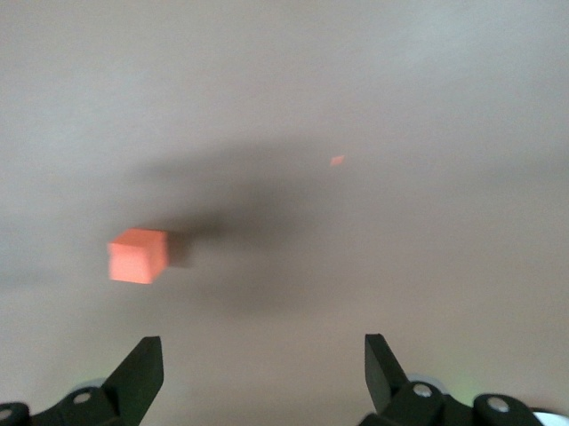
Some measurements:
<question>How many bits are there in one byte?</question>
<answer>Eight bits</answer>
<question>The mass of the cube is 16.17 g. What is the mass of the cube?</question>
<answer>The cube has a mass of 16.17 g.</answer>
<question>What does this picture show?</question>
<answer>An orange cube and a tiny orange-pink piece lie on a plain grey surface, with two black gripper fingers at the bottom edge.</answer>
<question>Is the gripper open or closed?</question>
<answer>Open</answer>
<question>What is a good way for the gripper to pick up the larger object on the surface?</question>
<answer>Line the fingers up with two opposite sides and squeeze gently before lifting.</answer>
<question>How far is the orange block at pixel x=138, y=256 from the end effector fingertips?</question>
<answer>390 mm</answer>
